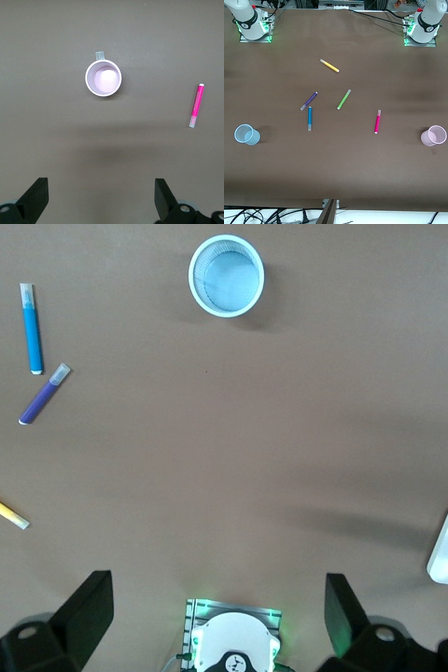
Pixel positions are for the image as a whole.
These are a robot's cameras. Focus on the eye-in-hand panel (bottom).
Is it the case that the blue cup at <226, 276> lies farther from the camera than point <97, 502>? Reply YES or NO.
NO

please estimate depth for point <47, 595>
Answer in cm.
77.5 centimeters from the camera.

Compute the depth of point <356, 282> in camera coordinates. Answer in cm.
Around 50.3 centimeters.

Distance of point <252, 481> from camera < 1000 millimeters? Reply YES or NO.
YES

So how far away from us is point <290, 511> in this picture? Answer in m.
0.645 meters, roughly.

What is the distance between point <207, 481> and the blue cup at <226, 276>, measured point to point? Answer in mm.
Just about 329 millimeters.

